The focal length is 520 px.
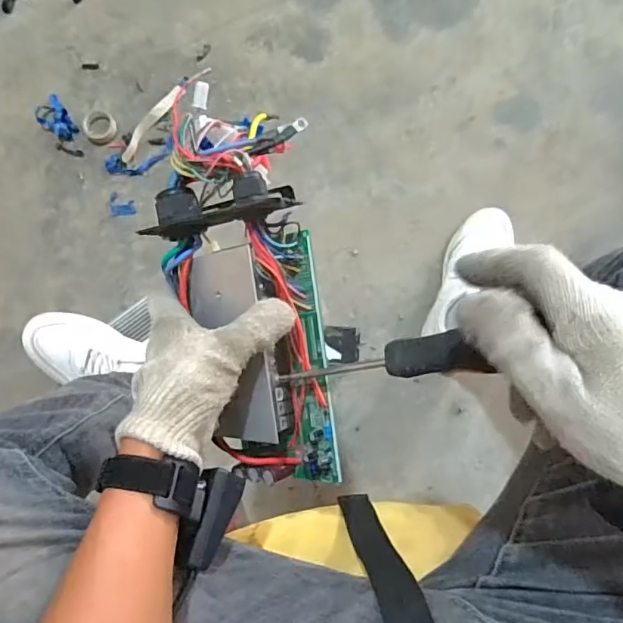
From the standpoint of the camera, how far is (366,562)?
406mm

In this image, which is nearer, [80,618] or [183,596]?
[80,618]

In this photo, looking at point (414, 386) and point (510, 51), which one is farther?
point (510, 51)

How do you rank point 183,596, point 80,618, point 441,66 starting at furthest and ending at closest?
point 441,66 > point 183,596 > point 80,618

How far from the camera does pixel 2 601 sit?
284mm

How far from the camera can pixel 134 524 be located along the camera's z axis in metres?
0.30

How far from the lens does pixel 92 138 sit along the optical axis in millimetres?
848

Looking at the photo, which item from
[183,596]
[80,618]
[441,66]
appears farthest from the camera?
[441,66]

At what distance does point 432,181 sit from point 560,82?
284 mm

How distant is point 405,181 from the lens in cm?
89.3

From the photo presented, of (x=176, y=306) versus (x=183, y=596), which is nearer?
(x=183, y=596)

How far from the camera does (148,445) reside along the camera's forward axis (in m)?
0.32

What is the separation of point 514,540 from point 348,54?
81.3 centimetres

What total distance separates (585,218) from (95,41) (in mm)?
901

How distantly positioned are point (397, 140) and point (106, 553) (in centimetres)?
79.4

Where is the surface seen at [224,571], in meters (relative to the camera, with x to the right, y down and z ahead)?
(-0.064, 0.190, 0.361)

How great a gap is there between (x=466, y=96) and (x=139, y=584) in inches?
35.26

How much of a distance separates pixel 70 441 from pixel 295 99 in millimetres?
692

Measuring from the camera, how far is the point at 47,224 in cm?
83.7

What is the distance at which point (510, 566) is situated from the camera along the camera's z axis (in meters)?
0.39

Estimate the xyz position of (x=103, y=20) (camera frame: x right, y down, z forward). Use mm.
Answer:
(-356, -496, 890)

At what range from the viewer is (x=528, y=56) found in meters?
0.94

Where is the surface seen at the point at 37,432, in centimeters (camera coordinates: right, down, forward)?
(-23.2, 10.2, 41.5)
